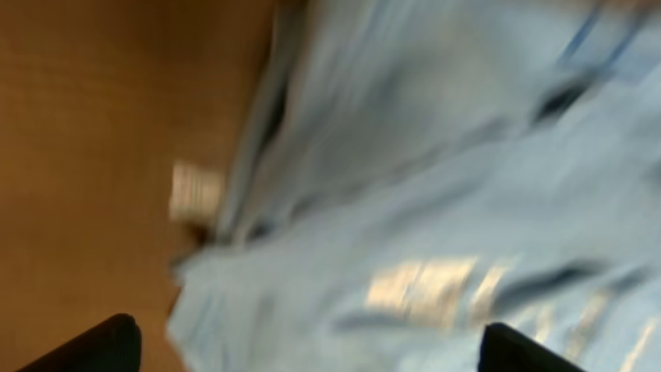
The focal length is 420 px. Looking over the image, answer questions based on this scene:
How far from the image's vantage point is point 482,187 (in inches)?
7.43

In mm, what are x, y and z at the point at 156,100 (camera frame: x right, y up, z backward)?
(-72, 35, -168)

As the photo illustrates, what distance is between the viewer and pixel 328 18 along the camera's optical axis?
147 mm

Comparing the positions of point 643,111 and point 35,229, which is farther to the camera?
point 35,229

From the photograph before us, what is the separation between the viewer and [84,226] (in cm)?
21.3

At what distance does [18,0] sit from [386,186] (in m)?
0.161

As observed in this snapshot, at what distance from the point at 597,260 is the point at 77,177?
0.854ft

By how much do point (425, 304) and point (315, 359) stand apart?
0.296 ft

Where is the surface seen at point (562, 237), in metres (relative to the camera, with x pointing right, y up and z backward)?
(0.112, -0.025, -0.204)

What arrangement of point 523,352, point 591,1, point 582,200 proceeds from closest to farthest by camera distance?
point 523,352 < point 591,1 < point 582,200

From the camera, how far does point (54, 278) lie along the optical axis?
9.41 inches

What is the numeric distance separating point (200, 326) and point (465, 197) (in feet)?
0.602

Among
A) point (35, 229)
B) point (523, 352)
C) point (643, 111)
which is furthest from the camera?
point (35, 229)

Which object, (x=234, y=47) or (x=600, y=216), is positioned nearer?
(x=234, y=47)

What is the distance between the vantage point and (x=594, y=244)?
0.207 meters

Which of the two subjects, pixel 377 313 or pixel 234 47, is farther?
pixel 377 313

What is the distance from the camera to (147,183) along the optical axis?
19.4cm

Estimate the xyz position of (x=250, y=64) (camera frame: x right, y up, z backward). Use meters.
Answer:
(-0.031, 0.046, -0.158)

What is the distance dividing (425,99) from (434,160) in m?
0.029

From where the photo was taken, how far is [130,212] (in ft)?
0.675

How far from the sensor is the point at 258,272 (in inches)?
9.04

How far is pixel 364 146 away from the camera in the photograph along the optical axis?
178 mm

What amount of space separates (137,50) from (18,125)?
2.87 inches
